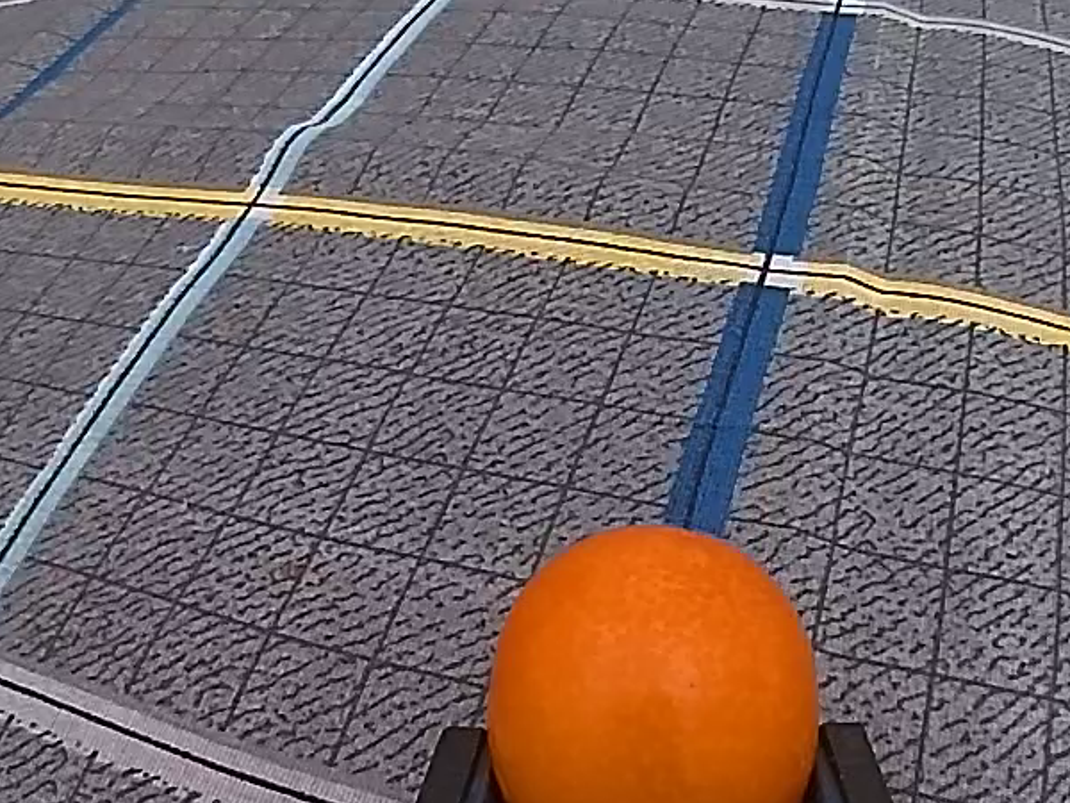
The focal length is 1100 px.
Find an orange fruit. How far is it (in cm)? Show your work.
Location: (657, 711)
Edges: (485, 718), (819, 718)
Size in pixels = 819 − 485 = 334 px
Physical size ≈ 3.3 cm
Depth = focal length × physical size / size in pixels = 1100 × 3.3 / 334 = 10.9 cm
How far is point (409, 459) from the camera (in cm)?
16.3
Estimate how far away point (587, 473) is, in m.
0.160
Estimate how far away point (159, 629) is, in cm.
14.5
